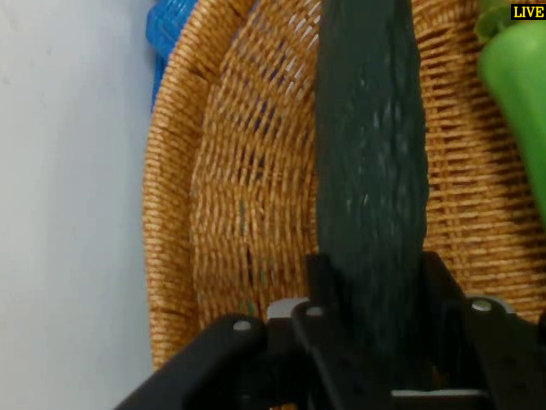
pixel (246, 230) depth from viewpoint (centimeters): 27.9
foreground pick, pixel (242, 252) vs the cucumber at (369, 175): cucumber at (369, 175)
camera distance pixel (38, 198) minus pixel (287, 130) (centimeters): 7.8
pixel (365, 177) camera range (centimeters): 17.5
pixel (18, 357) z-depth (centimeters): 35.1
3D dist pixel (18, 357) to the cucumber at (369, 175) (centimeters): 25.7
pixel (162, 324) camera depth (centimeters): 22.9
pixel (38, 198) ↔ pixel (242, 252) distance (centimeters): 15.5
